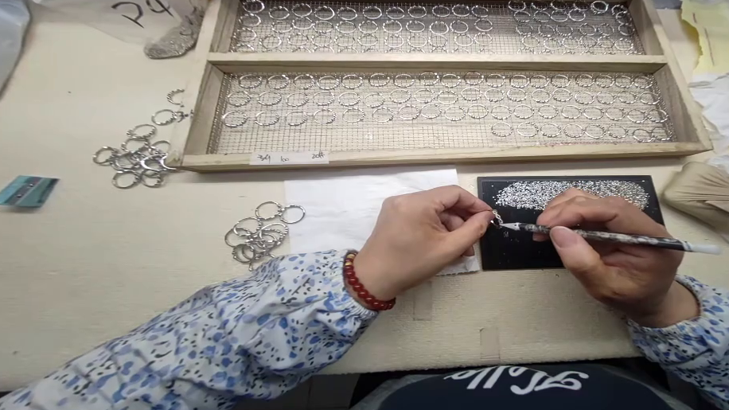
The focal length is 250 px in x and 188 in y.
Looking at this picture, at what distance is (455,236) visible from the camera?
0.175m

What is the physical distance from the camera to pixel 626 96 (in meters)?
0.175

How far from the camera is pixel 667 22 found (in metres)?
0.167

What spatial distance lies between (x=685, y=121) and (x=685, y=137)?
22 millimetres

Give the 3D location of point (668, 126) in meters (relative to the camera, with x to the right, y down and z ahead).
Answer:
(0.306, -0.102, 0.162)

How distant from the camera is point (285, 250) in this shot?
0.262 m

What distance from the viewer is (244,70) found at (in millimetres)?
284

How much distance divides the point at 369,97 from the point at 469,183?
15.2cm

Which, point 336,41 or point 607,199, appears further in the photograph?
point 336,41

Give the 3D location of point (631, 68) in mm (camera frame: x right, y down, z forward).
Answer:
(270, -186, 165)

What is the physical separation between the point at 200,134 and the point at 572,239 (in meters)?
0.321

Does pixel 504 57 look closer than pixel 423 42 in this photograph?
Yes

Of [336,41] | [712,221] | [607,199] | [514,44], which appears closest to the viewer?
[607,199]

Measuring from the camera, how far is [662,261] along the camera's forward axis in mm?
101

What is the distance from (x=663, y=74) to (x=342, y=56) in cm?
34.0

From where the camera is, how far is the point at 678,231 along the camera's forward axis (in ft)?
0.534

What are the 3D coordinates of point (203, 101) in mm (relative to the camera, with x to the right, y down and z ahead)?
(-139, -127, 273)

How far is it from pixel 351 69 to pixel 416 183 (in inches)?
6.72

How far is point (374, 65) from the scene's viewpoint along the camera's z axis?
244 mm

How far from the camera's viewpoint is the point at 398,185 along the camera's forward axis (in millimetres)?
237

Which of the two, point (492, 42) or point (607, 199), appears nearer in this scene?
point (607, 199)

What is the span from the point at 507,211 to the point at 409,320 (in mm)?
143

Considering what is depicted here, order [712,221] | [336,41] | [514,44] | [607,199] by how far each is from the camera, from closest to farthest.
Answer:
[607,199] → [712,221] → [514,44] → [336,41]
